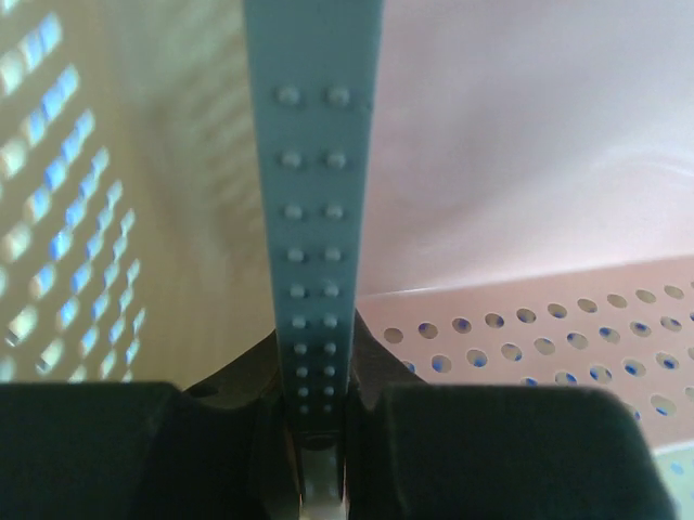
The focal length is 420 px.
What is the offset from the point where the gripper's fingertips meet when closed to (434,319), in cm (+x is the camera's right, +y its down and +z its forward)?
(5.7, 1.5, 8.8)

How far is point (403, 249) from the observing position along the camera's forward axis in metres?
0.227

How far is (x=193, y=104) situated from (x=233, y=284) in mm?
101

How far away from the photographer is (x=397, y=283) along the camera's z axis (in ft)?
0.798

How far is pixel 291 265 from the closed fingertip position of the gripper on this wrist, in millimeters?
91

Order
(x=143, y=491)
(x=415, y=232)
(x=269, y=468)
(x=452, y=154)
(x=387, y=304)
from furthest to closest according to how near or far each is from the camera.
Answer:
(x=387, y=304)
(x=415, y=232)
(x=452, y=154)
(x=269, y=468)
(x=143, y=491)

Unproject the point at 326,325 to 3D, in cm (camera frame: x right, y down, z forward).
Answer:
(-0.3, 1.1, 6.7)

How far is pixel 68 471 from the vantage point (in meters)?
0.030

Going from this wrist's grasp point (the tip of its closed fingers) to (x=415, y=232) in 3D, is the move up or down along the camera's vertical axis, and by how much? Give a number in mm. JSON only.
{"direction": "up", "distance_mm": 32}

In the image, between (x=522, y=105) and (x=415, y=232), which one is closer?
(x=522, y=105)

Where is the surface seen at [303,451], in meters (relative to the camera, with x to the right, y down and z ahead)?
(-0.009, 0.041, 0.088)

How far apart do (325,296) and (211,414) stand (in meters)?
0.025

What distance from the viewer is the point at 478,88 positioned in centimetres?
18.2

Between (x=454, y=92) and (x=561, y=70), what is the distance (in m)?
0.046

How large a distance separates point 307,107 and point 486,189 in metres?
0.177

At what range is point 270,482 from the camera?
7.2cm

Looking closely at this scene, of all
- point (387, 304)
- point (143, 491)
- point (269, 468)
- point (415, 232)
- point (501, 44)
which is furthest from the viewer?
point (387, 304)

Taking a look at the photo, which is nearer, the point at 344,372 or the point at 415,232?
the point at 344,372

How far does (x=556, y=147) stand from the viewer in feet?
0.646

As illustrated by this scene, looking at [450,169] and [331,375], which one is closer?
[331,375]

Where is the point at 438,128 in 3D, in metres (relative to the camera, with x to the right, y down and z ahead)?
(0.043, -0.058, 0.189)

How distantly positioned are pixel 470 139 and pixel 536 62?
4.0cm

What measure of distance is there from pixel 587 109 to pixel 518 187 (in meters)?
0.044

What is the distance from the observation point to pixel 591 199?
213 millimetres

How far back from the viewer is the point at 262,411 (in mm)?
64

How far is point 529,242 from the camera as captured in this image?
0.736ft

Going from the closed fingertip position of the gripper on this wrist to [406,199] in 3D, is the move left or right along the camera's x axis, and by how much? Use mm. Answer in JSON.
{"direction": "right", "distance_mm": 37}
